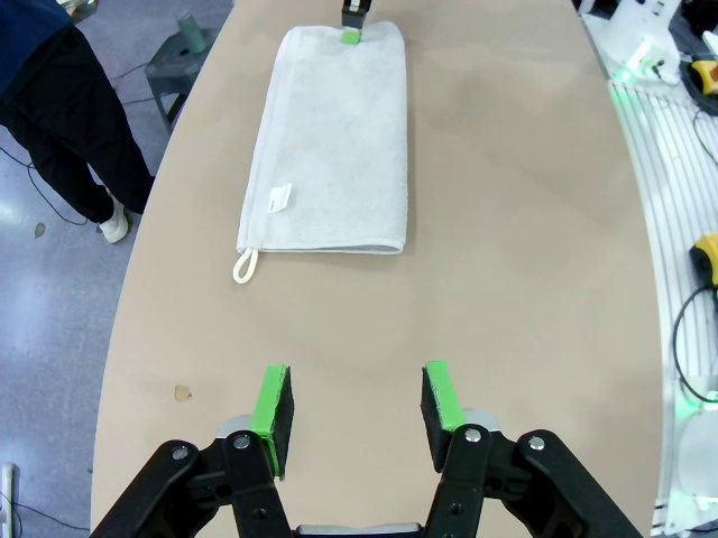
Input: What distance is the towel at (330, 135) from the camera at? I need it in millimetres.
Output: 452mm.
Input: I'd like to know the distance between the towel at (330, 135) and point (578, 100). I need it in millimetres.
Output: 343mm.
Input: Which one's further back, point (478, 202) or point (125, 196)?
Output: Point (125, 196).
Input: Where along the depth axis is point (134, 439), counting from the camera? I need it in millimetres.
Output: 348mm.
Input: For point (578, 100) and point (77, 152), whose distance to the camera is larger?
Output: Point (77, 152).
Input: I want to know how far point (536, 198) is from the camera. I need it in millimetres.
Output: 415mm.
